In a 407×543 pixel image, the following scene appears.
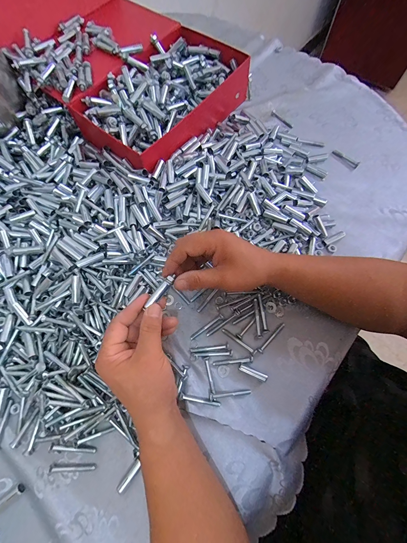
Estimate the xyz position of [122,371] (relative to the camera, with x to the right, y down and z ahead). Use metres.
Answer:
(-0.081, 0.099, 0.241)

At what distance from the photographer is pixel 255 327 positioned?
0.36 m

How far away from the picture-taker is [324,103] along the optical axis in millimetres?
509

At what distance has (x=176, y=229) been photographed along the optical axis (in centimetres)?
39.5

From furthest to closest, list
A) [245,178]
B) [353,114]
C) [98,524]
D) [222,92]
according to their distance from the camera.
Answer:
[353,114]
[222,92]
[245,178]
[98,524]

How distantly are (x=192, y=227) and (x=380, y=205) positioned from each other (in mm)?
332

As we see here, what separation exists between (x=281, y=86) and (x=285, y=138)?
156 millimetres

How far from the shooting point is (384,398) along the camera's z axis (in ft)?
1.51

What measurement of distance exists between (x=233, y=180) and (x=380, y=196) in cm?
26.3

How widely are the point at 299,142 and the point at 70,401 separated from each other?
57.1 cm

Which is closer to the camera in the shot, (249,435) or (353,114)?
(249,435)

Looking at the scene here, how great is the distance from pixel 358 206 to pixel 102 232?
1.428 feet

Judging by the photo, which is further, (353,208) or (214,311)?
(353,208)

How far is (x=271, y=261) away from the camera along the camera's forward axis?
0.30 metres

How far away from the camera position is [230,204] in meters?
0.40

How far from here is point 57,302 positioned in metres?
0.34

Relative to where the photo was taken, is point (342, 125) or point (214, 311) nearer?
point (214, 311)

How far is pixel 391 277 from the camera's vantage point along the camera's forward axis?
0.30 meters

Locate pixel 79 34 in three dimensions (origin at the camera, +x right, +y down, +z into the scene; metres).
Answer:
(-0.242, -0.462, 0.471)

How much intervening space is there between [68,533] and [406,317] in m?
0.47

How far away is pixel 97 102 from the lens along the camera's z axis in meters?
0.43

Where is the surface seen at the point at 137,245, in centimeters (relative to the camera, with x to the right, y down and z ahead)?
(-10.2, -4.0, 37.1)

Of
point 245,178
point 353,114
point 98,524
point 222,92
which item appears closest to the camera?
point 98,524
